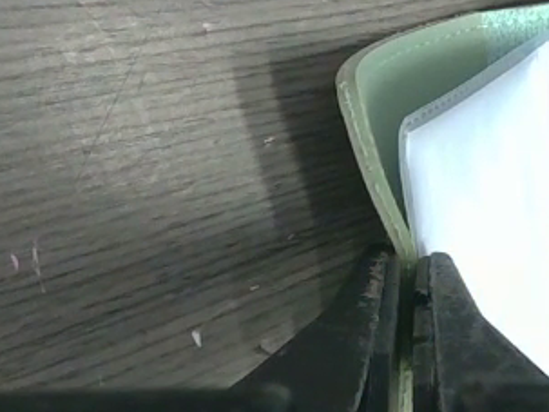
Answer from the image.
- Let me know the depth of pixel (x=470, y=273). Answer in inches. Return JSON.
- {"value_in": 6.1}
- I'm trying to figure out if pixel (x=419, y=189) or pixel (x=298, y=338) is closer to the camera. Which? Return JSON.
- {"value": "pixel (x=298, y=338)"}
- What depth does the camera see pixel (x=390, y=220) at in inches? Return JSON.
- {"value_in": 5.4}
- What's the range from the camera to pixel (x=238, y=325) in inches? Return JSON.
- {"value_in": 5.8}
- Find the depth of pixel (x=397, y=95). Answer in inches. Return JSON.
- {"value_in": 5.7}
